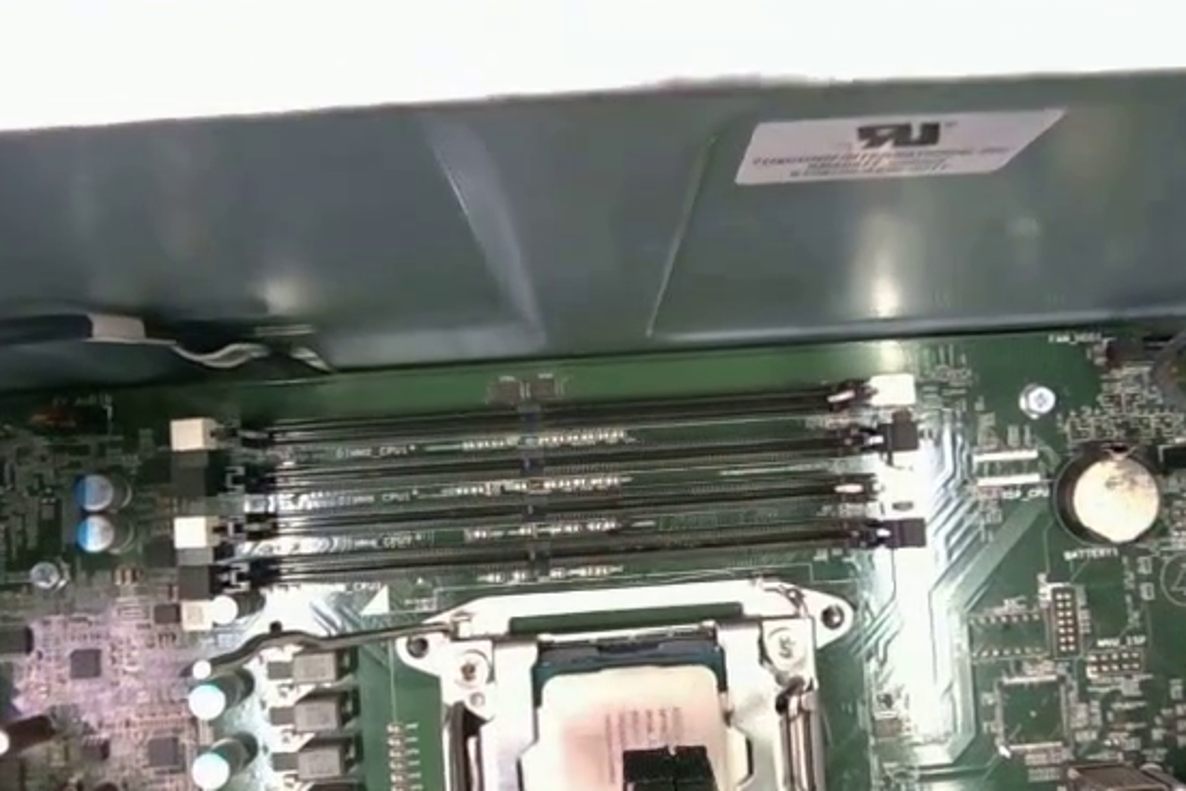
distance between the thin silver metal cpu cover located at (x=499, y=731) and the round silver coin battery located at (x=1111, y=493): 147 mm
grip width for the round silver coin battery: 23 mm
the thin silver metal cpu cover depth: 185 mm
